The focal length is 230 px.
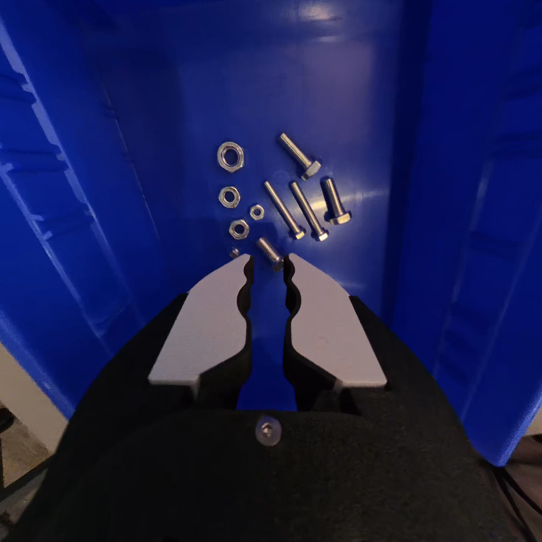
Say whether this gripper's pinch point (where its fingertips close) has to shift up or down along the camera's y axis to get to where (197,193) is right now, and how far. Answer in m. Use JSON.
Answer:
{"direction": "up", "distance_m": 0.044}

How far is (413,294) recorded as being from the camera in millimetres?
180

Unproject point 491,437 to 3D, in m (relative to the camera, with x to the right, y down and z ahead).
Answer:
(0.137, 0.103, 0.141)

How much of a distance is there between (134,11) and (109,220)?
0.340 feet

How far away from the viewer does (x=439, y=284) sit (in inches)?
6.08

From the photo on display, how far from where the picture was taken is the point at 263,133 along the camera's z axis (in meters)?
0.141

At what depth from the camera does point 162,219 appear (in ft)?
0.516

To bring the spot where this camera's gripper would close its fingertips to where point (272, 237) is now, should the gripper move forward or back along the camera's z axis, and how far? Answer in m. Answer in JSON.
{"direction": "forward", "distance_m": 0.026}

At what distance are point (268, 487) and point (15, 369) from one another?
0.282 meters

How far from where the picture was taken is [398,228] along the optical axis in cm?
17.5

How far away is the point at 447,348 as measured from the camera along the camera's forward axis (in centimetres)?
15.8

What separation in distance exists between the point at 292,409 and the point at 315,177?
19.5 cm

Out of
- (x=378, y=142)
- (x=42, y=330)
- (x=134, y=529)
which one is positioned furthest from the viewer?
(x=378, y=142)

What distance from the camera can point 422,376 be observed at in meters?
0.065

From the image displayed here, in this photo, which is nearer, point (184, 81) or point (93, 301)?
point (93, 301)

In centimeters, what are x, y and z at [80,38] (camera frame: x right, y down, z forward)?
(-9.5, -11.6, 11.3)

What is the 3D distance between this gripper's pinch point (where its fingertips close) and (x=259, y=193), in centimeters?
4.7

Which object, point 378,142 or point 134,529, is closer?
point 134,529

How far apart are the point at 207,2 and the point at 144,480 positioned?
0.188 m

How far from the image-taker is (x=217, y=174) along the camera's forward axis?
14.8 centimetres

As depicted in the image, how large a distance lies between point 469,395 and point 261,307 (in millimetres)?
154

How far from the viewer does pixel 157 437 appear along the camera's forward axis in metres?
0.048

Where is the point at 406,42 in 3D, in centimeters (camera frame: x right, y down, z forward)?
(7.6, -12.9, 12.8)

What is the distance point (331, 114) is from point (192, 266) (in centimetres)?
13.8

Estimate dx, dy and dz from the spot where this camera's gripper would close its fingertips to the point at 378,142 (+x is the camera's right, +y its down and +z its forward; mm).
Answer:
(71, -76, 4)

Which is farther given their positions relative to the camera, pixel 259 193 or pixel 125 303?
pixel 259 193

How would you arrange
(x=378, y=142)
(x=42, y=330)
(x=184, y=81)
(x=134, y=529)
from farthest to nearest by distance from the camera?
(x=378, y=142), (x=184, y=81), (x=42, y=330), (x=134, y=529)
